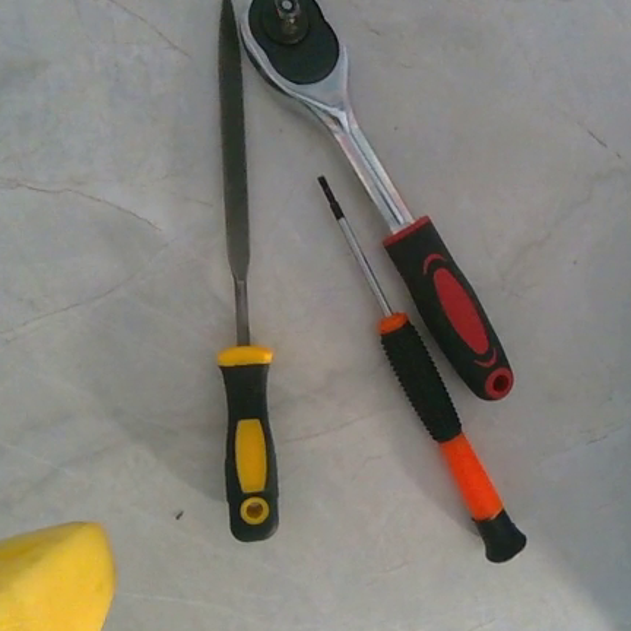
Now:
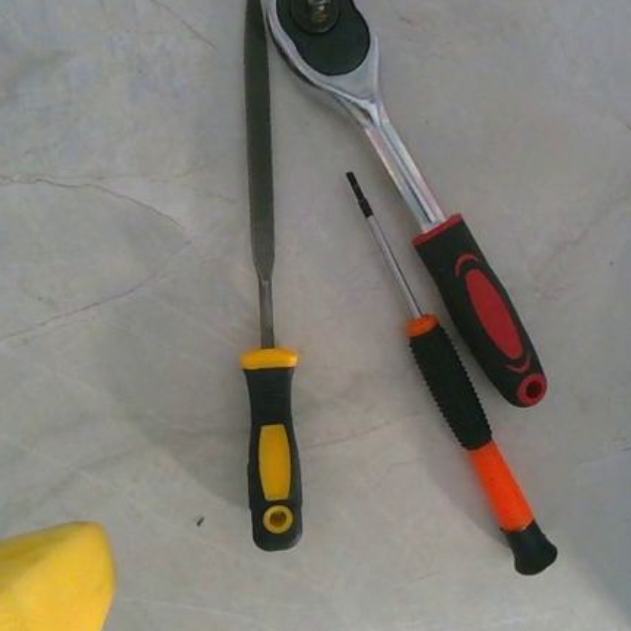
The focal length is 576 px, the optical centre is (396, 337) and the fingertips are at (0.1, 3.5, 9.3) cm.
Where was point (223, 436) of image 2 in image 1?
[201, 432]
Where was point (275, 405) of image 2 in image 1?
[251, 400]
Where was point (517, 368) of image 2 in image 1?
[485, 363]
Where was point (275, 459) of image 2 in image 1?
[251, 453]
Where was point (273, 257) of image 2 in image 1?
[248, 258]
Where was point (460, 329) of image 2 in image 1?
[429, 326]
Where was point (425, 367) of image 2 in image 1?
[397, 363]
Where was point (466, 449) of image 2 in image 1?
[437, 441]
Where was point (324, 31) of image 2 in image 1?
[295, 42]
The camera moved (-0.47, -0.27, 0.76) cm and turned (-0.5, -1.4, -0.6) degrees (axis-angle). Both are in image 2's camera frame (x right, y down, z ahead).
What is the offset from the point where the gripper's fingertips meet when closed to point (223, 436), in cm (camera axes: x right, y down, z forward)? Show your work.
Same point in image 1: (201, 432)
Lens distortion: small
Corrected for the turn = (201, 432) rotated by (0.5, 1.4, 0.6) degrees = (216, 424)
Disparity in y = 424 - 436 = -12 px
Pixels from centre = 424 - 337 = 87 px
Depth = (focal length * move down - pixels from centre * move ahead) / disparity = (576 * (-0.27) - 87 * 0.76) / (-12) = (-155.52 - 66.12) / (-12) = -221.64 / (-12) = 18.5 cm
Right of the camera = (x - centre x) * depth / focal length = (223 - 396) * 18.5 / 576 = -5.6 cm
Down from the camera = (y - centre y) * depth / focal length = (436 - 337) * 18.5 / 576 = 3.2 cm
From the fingertips = (right, down, depth) - fingertips = (-5.6, 3.2, 18.5) - (0.1, 3.5, 9.3) = (-5.7, -0.3, 9.2) cm
Between the fingers? no
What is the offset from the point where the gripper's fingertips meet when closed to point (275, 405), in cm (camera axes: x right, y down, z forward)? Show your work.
Same point in image 1: (251, 400)
Lens distortion: small
Corrected for the turn = (251, 400) rotated by (0.5, 1.4, 0.6) degrees = (265, 393)
Disparity in y = 393 - 405 = -12 px
Pixels from centre = 393 - 337 = 56 px
Depth = (focal length * move down - pixels from centre * move ahead) / disparity = (576 * (-0.27) - 56 * 0.76) / (-12) = (-155.52 - 42.56) / (-12) = -198.08 / (-12) = 16.5 cm
Right of the camera = (x - centre x) * depth / focal length = (275 - 396) * 16.5 / 576 = -3.5 cm
Down from the camera = (y - centre y) * depth / focal length = (405 - 337) * 16.5 / 576 = 1.9 cm
From the fingertips = (right, down, depth) - fingertips = (-3.5, 1.9, 16.5) - (0.1, 3.5, 9.3) = (-3.6, -1.6, 7.2) cm
Between the fingers? no
